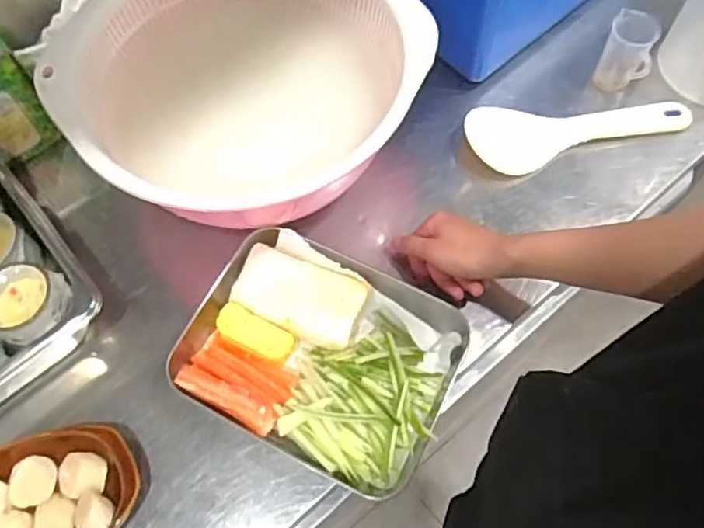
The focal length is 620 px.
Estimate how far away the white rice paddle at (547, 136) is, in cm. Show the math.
Edges: (463, 131), (690, 125)
Physical span ~ 27.2 cm
Span in the image = sqrt((690 - 463)**2 + (131 - 125)**2) = 227 px
Distance = focal length * physical span / span in the image = 620 * 27.2 / 227 = 74.3 cm
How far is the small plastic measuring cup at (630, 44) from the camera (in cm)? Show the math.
Edges: (642, 11), (612, 92)
Physical span ~ 10.4 cm
Span in the image = sqrt((642 - 612)**2 + (92 - 11)**2) = 86 px
Distance = focal length * physical span / span in the image = 620 * 10.4 / 86 = 75.0 cm
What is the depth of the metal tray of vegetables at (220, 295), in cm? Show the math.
Edges: (202, 299), (437, 417)
Physical span ~ 26.3 cm
Span in the image = sqrt((437 - 202)**2 + (417 - 299)**2) = 263 px
Distance = focal length * physical span / span in the image = 620 * 26.3 / 263 = 62.0 cm
